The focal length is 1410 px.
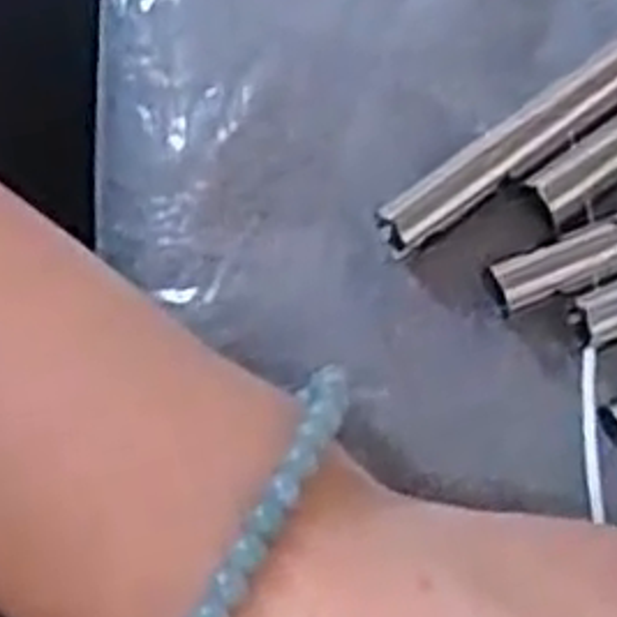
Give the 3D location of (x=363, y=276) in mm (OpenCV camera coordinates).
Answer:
(10, -6, 262)

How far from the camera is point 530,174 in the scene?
26.1cm

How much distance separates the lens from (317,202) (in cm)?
26.6

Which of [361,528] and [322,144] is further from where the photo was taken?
[322,144]

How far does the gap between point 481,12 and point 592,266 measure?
57 mm

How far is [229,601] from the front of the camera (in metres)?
0.204

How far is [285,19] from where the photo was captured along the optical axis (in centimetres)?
27.6

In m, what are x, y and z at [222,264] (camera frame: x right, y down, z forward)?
(-0.016, -0.008, 0.262)

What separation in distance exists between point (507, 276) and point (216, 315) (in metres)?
0.054

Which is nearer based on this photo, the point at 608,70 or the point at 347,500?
the point at 347,500

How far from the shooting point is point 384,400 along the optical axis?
0.831 feet

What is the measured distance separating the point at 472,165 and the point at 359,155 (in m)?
0.022

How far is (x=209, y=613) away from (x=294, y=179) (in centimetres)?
9.4

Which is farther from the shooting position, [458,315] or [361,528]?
[458,315]

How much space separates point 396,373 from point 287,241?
0.032m

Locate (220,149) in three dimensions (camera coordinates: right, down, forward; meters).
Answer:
(-0.016, -0.030, 0.269)

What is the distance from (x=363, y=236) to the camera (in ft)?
0.866

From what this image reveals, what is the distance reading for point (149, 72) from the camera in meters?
0.274

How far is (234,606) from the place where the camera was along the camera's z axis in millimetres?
205

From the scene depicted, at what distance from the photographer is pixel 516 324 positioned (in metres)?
0.259

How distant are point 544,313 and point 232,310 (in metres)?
0.057
